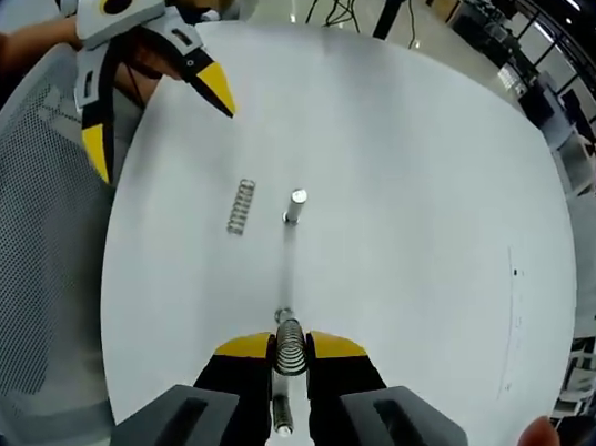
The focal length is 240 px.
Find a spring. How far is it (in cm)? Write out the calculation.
Position in the image: (244, 194)
Edge pixels: (233, 233), (249, 179)
Size in the image = √((249 - 233)² + (233 - 179)²) = 56 px
True size ≈ 5.6 cm
Distance from the camera = focal length × true size / size in the image = 240 × 5.6 / 56 = 24.0 cm
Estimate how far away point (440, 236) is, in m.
0.24
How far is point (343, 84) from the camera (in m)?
0.28
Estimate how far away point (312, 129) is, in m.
0.26
